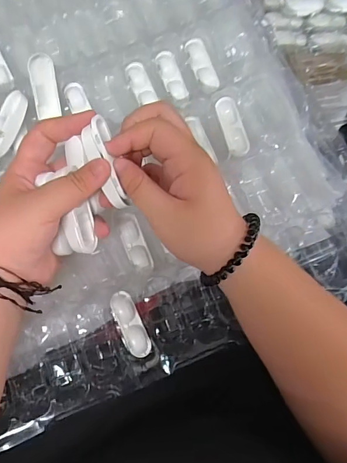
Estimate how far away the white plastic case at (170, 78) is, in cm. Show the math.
Opposite edges: (161, 51), (181, 100)
True size ≈ 5.7 cm
Size in the image = √((181 − 161)² + (100 − 51)²) = 53 px
Focal length ≈ 380 px
Distance from the camera = focal length × true size ÷ size in the image = 380 × 5.7 ÷ 53 = 40.9 cm
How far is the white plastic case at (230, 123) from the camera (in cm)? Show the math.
Opposite edges: (222, 97), (242, 156)
True size ≈ 6.3 cm
Size in the image = √((242 − 222)² + (156 − 97)²) = 62 px
Distance from the camera = focal length × true size ÷ size in the image = 380 × 6.3 ÷ 62 = 38.6 cm
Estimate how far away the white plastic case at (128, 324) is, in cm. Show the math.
Opposite edges: (115, 293), (144, 357)
True size ≈ 6.5 cm
Size in the image = √((144 − 115)² + (357 − 293)²) = 70 px
Distance from the camera = focal length × true size ÷ size in the image = 380 × 6.5 ÷ 70 = 35.3 cm
